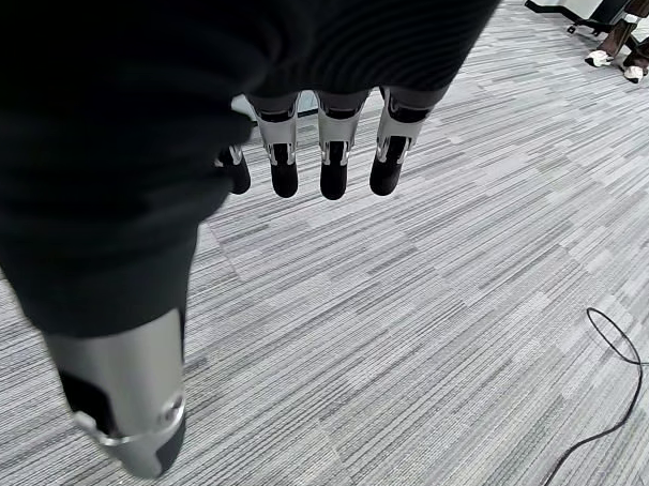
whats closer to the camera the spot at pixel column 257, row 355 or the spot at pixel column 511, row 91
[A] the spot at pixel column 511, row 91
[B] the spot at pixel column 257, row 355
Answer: [B] the spot at pixel column 257, row 355
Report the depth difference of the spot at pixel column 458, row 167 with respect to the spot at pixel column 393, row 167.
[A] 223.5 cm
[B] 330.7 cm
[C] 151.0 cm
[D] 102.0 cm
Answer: [D] 102.0 cm
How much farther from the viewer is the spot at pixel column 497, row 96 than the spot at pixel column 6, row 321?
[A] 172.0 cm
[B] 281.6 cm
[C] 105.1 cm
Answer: [C] 105.1 cm
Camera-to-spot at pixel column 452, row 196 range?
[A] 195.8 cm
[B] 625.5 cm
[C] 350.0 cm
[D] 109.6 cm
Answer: [D] 109.6 cm
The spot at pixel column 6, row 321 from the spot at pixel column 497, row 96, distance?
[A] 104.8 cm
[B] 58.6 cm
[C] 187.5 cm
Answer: [C] 187.5 cm
